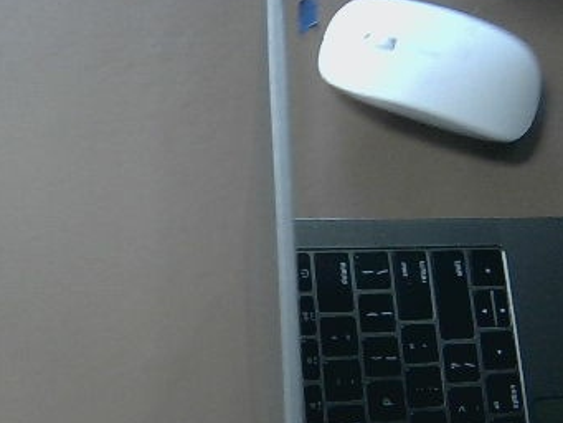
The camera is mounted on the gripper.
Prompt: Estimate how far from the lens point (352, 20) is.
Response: about 39.6 cm

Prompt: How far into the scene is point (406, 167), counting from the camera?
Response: about 39.5 cm

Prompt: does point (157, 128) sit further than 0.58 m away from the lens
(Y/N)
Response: N

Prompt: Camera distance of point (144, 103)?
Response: about 38.9 cm

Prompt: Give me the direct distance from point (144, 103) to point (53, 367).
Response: about 13.9 cm

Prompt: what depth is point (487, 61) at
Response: about 39.0 cm

